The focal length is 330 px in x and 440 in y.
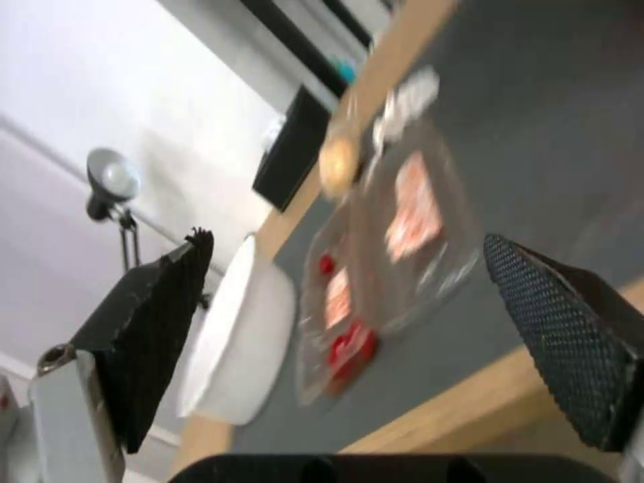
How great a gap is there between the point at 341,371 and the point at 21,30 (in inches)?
40.65

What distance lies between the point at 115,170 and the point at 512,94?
904mm

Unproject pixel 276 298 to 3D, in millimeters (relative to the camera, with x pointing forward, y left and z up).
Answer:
(478, 67, -65)

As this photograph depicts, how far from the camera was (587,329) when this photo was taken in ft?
0.251

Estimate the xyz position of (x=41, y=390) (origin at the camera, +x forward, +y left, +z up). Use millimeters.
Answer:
(64, 56, -23)

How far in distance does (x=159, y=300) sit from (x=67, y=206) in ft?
4.052

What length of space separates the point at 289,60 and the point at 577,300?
3.603ft

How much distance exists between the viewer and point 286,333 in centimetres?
47.4

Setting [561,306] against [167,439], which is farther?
[167,439]

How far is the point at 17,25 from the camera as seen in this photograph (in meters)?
0.805

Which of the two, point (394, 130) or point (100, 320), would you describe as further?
point (394, 130)

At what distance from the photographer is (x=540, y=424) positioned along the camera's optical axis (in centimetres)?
18.0

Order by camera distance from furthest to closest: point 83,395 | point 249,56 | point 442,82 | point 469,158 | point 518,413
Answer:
point 249,56 > point 442,82 > point 469,158 > point 518,413 > point 83,395

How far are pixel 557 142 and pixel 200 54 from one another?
0.816m

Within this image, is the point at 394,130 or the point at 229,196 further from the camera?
the point at 229,196

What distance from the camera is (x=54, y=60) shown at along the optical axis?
2.769 feet

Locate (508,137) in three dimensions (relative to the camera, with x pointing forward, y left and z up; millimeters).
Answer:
(261, -150, 62)

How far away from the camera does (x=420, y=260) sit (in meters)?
0.293

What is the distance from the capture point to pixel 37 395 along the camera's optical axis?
0.210 feet

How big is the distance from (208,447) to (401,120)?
20.75 inches

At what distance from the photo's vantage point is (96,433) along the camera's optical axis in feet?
0.201

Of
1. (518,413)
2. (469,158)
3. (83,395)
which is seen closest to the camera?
(83,395)

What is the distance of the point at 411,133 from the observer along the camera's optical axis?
404 millimetres
